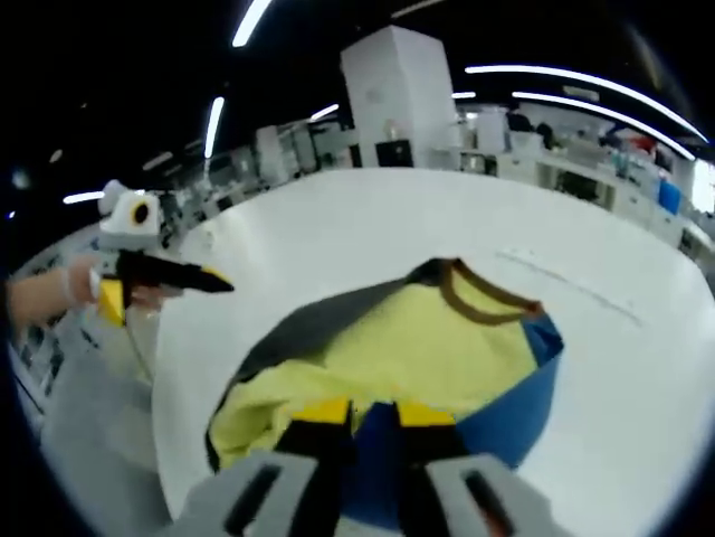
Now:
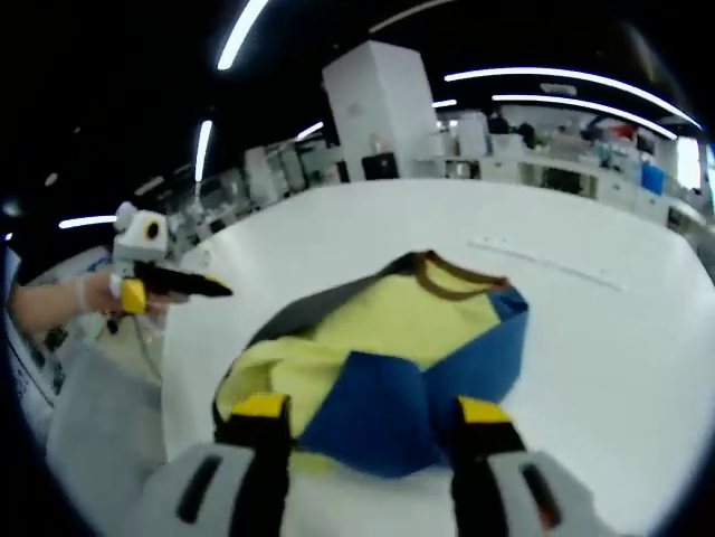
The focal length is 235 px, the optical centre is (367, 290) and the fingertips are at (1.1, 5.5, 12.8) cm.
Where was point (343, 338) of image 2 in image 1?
[357, 364]
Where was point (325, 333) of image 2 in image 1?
[336, 356]
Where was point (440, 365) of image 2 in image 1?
[478, 415]
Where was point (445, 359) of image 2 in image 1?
[483, 408]
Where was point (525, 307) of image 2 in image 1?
[560, 341]
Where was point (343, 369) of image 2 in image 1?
[364, 419]
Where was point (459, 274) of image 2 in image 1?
[489, 292]
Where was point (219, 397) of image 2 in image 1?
[213, 429]
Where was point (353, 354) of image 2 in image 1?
[376, 404]
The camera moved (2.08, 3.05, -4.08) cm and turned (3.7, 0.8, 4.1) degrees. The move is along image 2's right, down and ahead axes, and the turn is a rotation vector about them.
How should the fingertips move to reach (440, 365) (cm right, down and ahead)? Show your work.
Match in image 1: (478, 415)
Lens distortion: too large to triangulate
Depth ~ 15.9 cm
Right of the camera ~ 5.3 cm
Down from the camera ~ 5.4 cm
From the fingertips = (right, down, depth) - fingertips = (5.3, 5.4, 15.9) - (1.1, 5.5, 12.8) = (4.2, -0.1, 3.1) cm
Would the fingertips close on that exact spot? no
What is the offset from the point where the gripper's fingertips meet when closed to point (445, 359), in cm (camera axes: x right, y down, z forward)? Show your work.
Match in image 1: (483, 408)
Lens distortion: too large to triangulate
Depth ~ 16.2 cm
Right of the camera ~ 5.7 cm
Down from the camera ~ 5.1 cm
From the fingertips = (right, down, depth) - fingertips = (5.7, 5.1, 16.2) - (1.1, 5.5, 12.8) = (4.6, -0.4, 3.4) cm
Would the fingertips close on that exact spot? no
